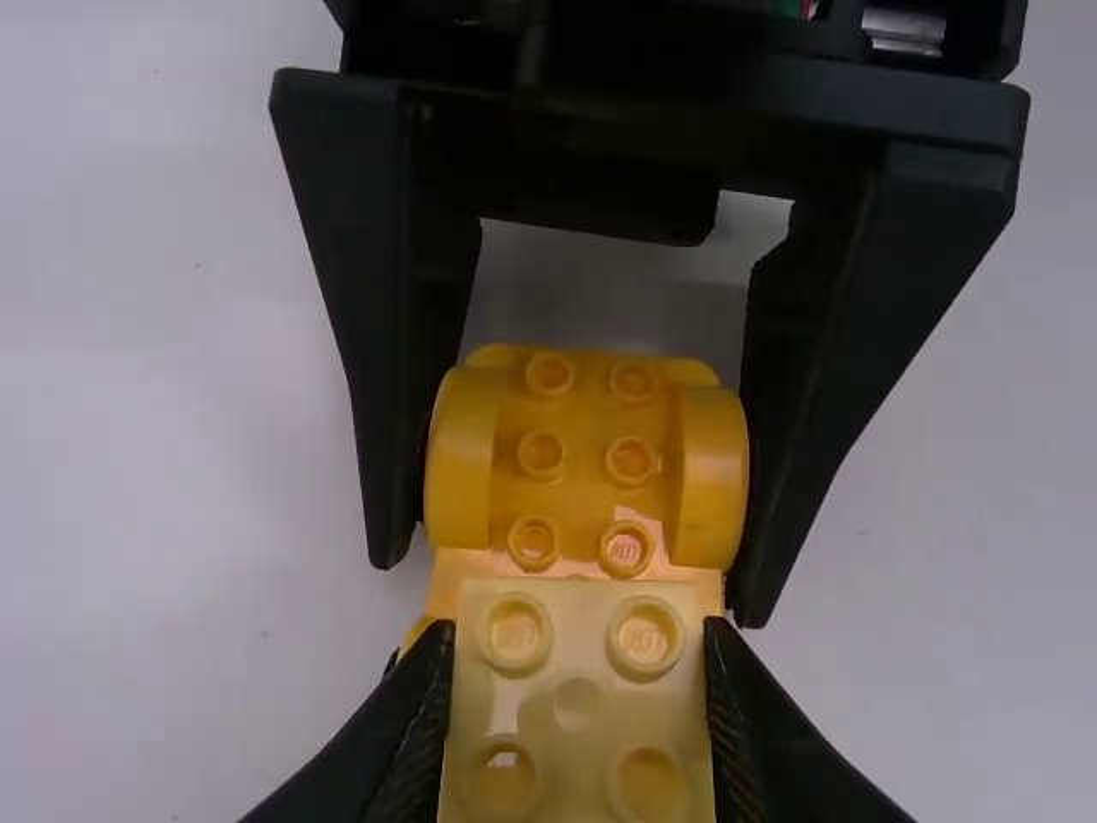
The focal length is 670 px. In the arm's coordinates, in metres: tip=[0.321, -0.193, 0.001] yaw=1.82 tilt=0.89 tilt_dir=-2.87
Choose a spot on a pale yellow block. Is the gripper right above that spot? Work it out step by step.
Pale yellow block: at (576, 729)
Going straight down, the gripper lands at: (566, 660)
Gap right in the picture ≈ 0.002 m
Gap up in the picture ≈ -0.009 m
Picture right, in the arm's axes = (cos(yaw), sin(yaw)) = (cos(1.82), sin(1.82)) = (-0.247, 0.969)
Picture up, in the arm's axes = (-sin(yaw), cos(yaw)) = (-0.969, -0.247)
Move = gap right · picture right + gap up · picture up = 0.002 · (-0.247, 0.969) + (-0.009) · (-0.969, -0.247) = (0.008, 0.004) m
Goal = tip + move = (0.321, -0.193) + (0.008, 0.004) = (0.329, -0.189) m
Distance to move = √(0.008² + 0.004²) = 0.009 m
Lined up (within 0.02 m)? 0.009 < 0.02, so yes
